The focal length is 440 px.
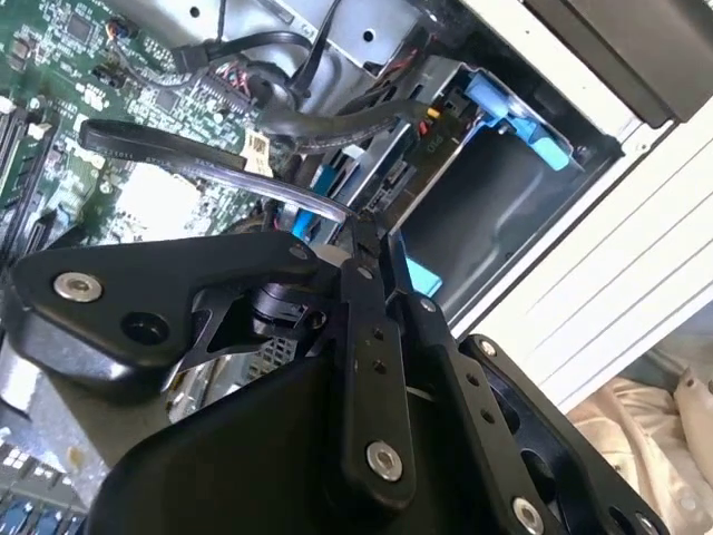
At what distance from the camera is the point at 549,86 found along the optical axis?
0.495 ft

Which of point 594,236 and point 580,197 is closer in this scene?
point 580,197

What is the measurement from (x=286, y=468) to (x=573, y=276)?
14.88 inches

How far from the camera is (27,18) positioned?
0.842 feet

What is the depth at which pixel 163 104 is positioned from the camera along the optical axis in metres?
0.282

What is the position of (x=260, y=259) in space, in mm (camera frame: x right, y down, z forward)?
(-21, -2, 99)

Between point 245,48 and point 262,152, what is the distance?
11.6 centimetres

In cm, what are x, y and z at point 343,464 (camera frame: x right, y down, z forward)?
(-0.2, 2.7, 6.1)

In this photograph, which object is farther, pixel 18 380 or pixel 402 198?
pixel 402 198

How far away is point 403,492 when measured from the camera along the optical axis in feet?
0.200

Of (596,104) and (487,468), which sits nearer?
(487,468)

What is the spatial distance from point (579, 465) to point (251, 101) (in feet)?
0.872

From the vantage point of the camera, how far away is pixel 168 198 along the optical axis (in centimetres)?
30.5

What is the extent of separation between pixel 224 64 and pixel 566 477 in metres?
0.275

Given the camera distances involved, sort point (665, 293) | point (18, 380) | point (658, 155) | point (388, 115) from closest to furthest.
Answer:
point (18, 380) → point (388, 115) → point (658, 155) → point (665, 293)

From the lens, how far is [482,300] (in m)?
0.190

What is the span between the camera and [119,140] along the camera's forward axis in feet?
0.432

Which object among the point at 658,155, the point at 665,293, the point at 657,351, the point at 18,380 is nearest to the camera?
the point at 18,380

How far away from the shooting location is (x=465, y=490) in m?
0.070

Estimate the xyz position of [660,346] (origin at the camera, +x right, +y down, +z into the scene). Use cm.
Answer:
(52.8, 13.8, 75.5)

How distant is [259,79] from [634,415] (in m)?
0.707

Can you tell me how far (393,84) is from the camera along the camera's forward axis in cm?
20.7

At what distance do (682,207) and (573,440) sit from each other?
352 millimetres
